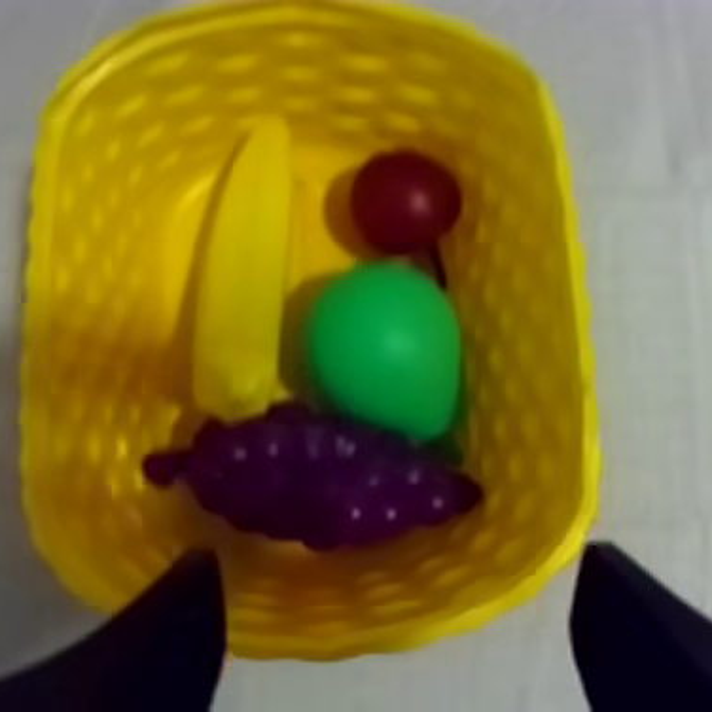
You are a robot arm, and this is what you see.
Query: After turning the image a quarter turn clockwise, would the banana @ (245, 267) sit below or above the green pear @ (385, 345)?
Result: above
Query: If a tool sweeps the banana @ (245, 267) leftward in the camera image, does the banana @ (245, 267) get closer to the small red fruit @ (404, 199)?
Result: no
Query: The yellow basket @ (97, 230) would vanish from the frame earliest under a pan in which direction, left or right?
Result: right
